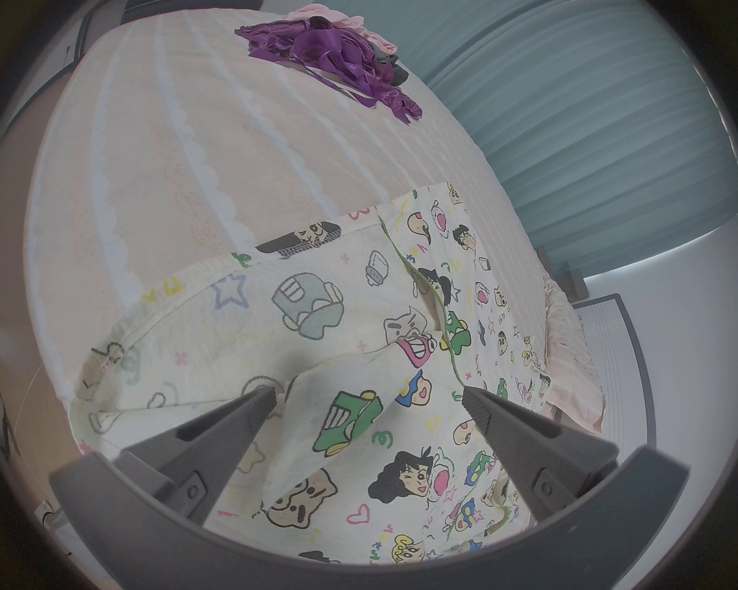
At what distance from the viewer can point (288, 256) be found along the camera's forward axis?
12.7 centimetres

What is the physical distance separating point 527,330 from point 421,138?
518mm

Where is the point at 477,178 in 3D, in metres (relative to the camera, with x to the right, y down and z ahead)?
(0.355, -0.377, 0.536)

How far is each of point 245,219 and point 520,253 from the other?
2.626ft

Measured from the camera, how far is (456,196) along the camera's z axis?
30.9 centimetres

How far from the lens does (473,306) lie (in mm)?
247

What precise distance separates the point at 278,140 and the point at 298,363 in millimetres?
193

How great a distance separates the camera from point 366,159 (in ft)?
0.688

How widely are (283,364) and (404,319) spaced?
0.099 metres

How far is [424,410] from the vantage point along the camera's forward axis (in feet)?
0.518

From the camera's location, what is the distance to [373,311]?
0.492ft

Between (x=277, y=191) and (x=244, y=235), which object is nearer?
(x=244, y=235)

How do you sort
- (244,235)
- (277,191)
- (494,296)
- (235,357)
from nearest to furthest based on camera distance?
(235,357), (244,235), (277,191), (494,296)

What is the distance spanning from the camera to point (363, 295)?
0.485 ft

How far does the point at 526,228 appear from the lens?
1143 mm

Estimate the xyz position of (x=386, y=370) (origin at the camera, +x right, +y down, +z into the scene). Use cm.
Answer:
(1.2, 4.9, 12.6)

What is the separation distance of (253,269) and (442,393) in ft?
0.631

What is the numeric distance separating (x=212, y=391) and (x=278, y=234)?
0.107m

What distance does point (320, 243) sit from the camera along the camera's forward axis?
144mm

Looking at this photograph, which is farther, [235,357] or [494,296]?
[494,296]

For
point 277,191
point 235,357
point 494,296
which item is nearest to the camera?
point 235,357

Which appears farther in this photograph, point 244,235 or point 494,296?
point 494,296

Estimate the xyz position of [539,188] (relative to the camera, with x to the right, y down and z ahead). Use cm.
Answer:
(111.0, -69.0, 93.5)
